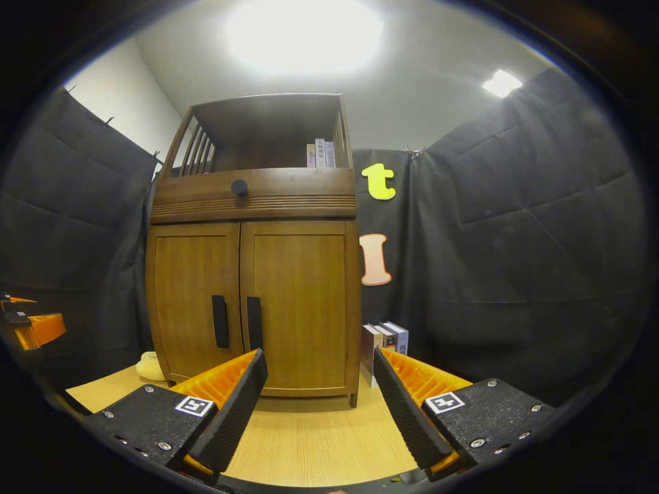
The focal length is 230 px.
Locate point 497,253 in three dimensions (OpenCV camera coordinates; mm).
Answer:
(621, 22, 641)

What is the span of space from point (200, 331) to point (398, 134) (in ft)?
6.104

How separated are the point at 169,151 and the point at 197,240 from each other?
0.383 m

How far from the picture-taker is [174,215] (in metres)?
0.453

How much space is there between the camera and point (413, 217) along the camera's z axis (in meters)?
1.222

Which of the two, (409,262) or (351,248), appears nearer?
(351,248)

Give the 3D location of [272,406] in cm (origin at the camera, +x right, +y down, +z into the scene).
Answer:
(-16.4, 54.6, 48.3)

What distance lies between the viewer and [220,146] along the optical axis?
2.890 ft

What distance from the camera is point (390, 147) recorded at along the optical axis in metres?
1.454

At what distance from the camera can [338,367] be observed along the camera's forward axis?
0.466 metres

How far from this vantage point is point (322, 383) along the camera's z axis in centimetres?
46.0

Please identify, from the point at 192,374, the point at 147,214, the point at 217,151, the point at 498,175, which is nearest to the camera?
the point at 192,374

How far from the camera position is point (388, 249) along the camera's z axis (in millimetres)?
1204

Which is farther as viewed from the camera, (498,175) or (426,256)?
(426,256)

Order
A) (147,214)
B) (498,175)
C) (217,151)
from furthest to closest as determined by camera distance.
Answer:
(147,214) > (217,151) > (498,175)

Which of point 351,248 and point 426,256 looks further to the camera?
point 426,256

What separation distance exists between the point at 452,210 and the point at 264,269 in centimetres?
87.9

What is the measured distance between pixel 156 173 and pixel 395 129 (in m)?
1.903

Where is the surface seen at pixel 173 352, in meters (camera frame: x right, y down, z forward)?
(-0.400, 0.308, 0.400)

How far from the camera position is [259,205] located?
0.492 meters

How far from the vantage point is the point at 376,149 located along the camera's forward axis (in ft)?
4.475

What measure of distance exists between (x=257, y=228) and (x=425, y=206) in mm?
950

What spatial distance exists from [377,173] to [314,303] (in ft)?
3.647
